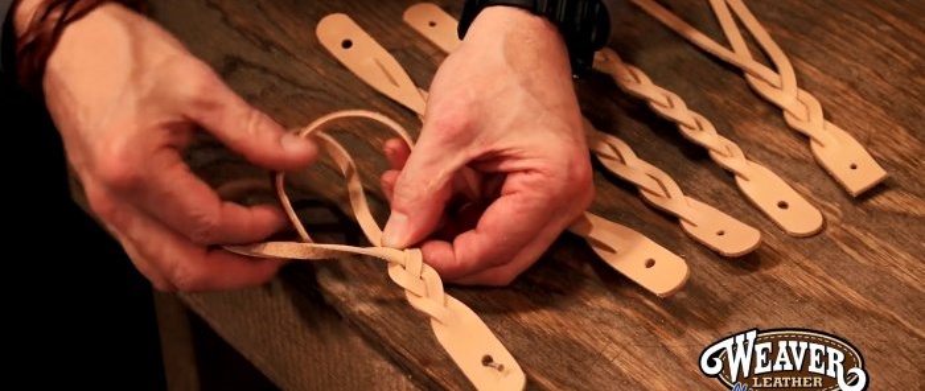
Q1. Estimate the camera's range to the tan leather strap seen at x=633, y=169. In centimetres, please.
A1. Approx. 81.3 cm

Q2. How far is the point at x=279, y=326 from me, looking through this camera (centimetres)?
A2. Approx. 80.9 cm

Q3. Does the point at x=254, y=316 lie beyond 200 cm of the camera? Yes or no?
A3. No

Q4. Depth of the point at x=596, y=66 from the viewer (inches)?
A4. Approx. 34.3 in

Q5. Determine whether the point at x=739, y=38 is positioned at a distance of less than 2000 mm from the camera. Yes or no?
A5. Yes

